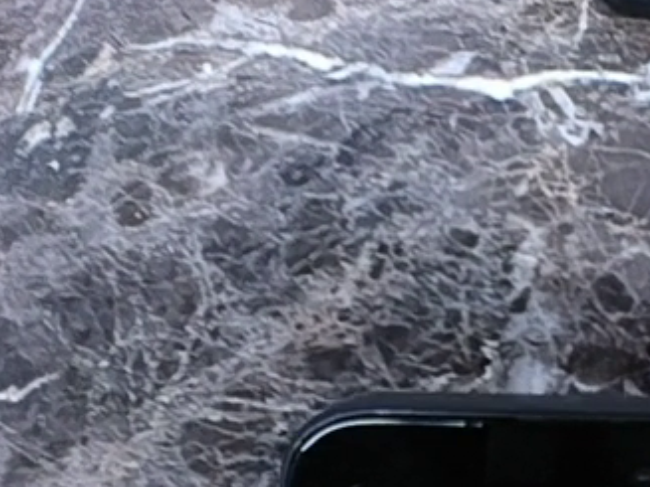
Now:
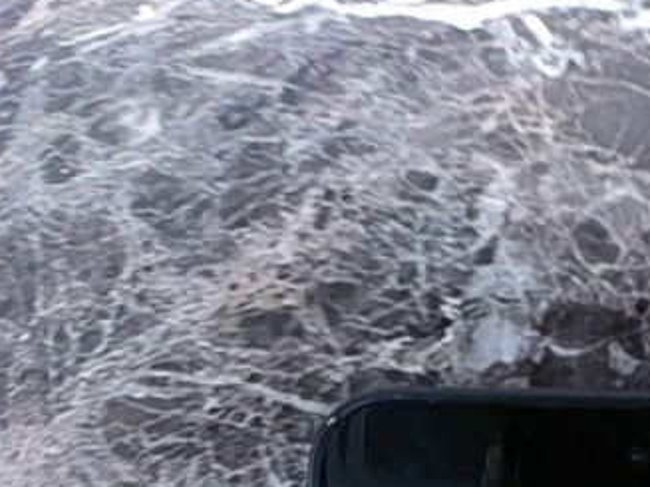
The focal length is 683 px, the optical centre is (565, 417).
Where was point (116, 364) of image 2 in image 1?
[192, 391]
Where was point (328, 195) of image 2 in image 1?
[382, 248]
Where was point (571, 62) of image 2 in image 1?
[592, 132]
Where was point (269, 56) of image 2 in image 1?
[325, 119]
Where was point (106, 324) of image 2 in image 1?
[182, 355]
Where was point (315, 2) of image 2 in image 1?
[364, 70]
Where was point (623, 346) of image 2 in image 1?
[635, 383]
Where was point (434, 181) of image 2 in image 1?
[474, 239]
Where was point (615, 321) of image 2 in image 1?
[629, 362]
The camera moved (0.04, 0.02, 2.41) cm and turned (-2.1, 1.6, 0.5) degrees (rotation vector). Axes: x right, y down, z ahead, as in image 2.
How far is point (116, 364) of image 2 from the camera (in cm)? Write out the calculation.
In image 1: (192, 391)
Lens distortion: too large to triangulate
Depth ≈ 12.8 cm
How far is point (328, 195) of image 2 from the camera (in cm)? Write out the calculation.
In image 1: (382, 248)
Lens distortion: too large to triangulate
Depth ≈ 13.5 cm
